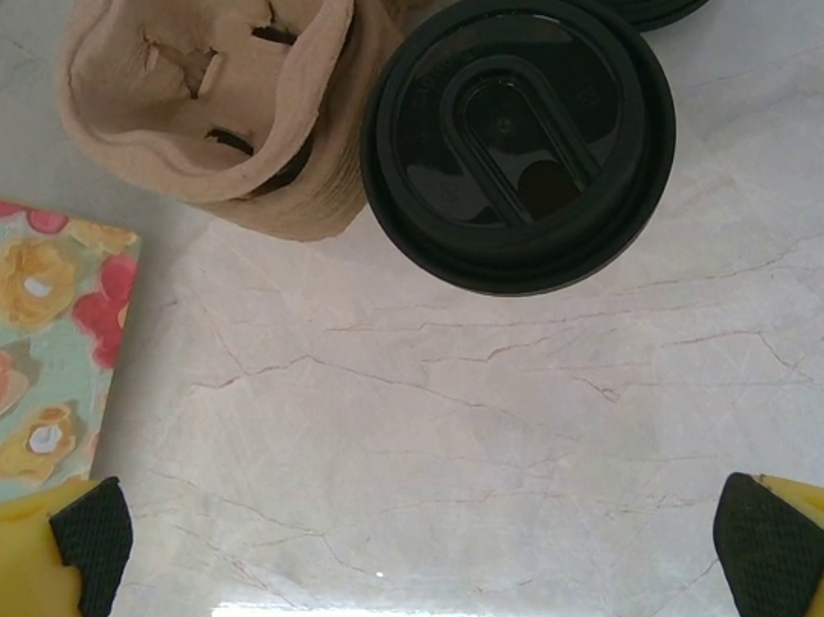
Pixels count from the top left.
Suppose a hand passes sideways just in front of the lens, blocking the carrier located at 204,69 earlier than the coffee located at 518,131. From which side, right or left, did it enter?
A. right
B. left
B
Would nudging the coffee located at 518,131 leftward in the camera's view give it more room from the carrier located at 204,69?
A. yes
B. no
B
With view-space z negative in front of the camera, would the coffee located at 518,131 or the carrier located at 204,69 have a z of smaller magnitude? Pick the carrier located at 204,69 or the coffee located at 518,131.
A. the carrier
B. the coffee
B
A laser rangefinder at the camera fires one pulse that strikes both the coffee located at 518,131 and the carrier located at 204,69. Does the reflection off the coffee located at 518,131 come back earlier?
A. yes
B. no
A
